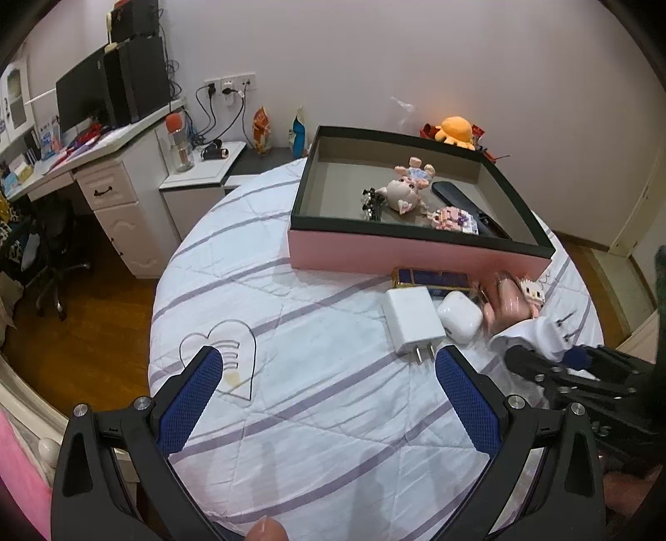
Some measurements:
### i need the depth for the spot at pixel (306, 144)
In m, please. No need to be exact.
About 1.03 metres

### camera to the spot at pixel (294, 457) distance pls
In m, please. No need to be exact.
About 0.14 metres

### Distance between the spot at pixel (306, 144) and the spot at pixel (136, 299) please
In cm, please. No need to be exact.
About 112 centimetres

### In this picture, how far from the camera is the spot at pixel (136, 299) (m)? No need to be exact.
About 1.03 metres

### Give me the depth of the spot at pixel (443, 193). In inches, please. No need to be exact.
About 13 inches

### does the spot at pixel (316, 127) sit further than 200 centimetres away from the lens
No

